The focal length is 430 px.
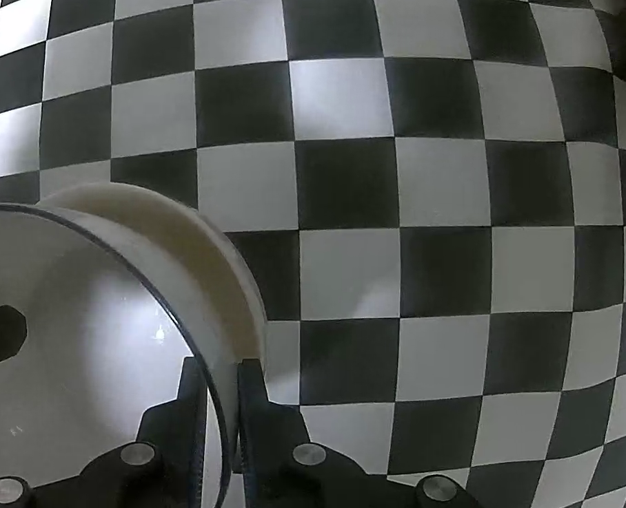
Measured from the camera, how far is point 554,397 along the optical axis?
19.0cm

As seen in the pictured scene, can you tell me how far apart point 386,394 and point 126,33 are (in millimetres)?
222

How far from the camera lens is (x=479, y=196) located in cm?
18.7

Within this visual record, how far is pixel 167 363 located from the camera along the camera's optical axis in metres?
0.151

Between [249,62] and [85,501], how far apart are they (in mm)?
187

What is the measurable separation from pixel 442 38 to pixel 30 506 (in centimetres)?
22.8

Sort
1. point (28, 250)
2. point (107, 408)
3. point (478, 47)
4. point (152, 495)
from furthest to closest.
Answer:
point (478, 47)
point (107, 408)
point (28, 250)
point (152, 495)

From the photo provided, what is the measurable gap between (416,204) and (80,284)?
14.4cm

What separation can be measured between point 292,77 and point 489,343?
0.153 metres

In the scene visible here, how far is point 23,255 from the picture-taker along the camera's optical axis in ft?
0.413

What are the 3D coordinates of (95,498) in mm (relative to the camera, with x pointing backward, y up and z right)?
(-56, -41, -34)

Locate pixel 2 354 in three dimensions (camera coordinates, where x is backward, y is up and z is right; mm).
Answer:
(-123, -37, -111)

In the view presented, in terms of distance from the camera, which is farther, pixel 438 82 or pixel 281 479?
pixel 438 82

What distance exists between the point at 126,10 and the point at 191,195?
0.369 feet

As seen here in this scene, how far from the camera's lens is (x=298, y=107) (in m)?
0.187

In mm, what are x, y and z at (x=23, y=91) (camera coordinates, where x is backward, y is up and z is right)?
(-190, 96, -159)

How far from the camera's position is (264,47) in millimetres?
187

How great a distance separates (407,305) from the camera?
189 mm

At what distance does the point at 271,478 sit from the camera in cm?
7.3

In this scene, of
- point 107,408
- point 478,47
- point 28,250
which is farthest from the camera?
point 478,47

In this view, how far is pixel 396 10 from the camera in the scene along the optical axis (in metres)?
0.185

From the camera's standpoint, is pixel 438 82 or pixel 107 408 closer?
pixel 107 408
